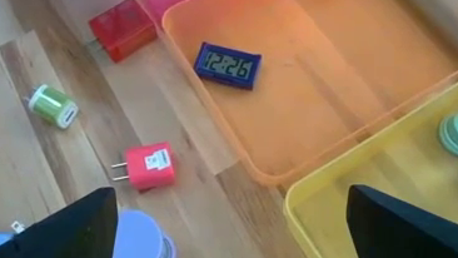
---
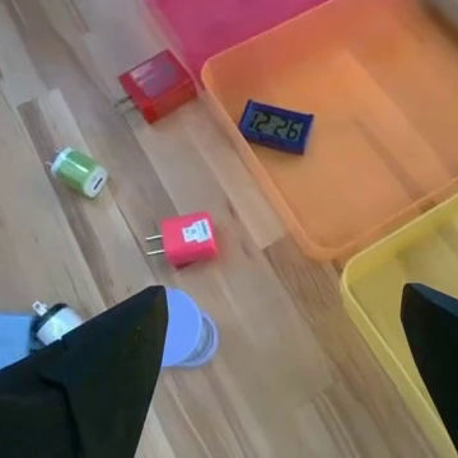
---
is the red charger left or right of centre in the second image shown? left
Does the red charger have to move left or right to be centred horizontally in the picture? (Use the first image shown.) right
